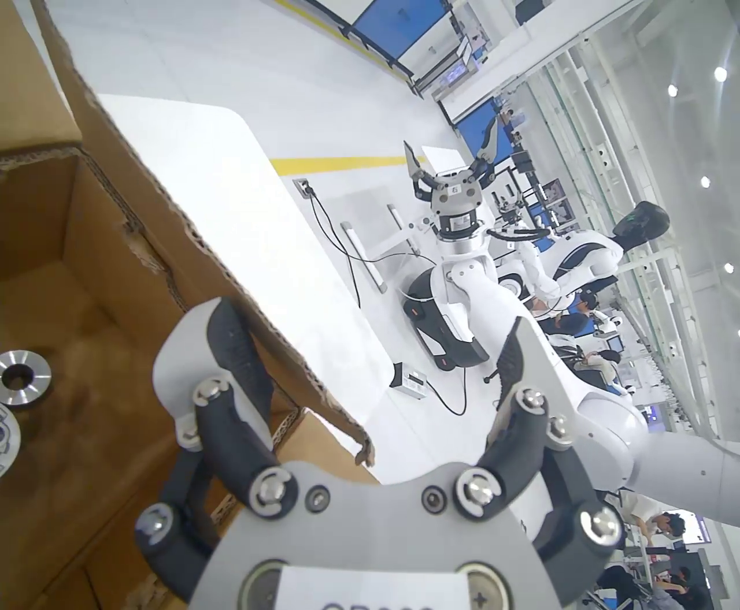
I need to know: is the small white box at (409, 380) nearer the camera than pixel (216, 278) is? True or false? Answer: false
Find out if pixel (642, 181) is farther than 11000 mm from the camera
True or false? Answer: false
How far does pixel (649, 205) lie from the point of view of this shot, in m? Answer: 1.225
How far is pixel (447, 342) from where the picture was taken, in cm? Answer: 172.7
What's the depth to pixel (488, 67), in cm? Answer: 454.8
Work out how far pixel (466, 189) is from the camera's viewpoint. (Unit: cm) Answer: 39.3
